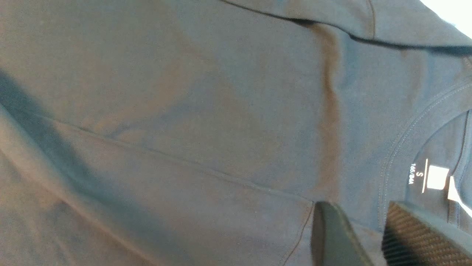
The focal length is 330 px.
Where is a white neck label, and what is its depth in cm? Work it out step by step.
Position in the image: (437, 177)
Endpoints: (409, 168), (445, 185)
Apparent size = sqrt((445 - 409)^2 + (185 - 168)^2) = 40 px
True size ≈ 3.7 cm
Depth = focal length * true size / apparent size = 330 * 3.7 / 40 = 30.5 cm
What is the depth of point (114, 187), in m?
0.270
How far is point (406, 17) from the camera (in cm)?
31.4
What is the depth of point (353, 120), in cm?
30.0
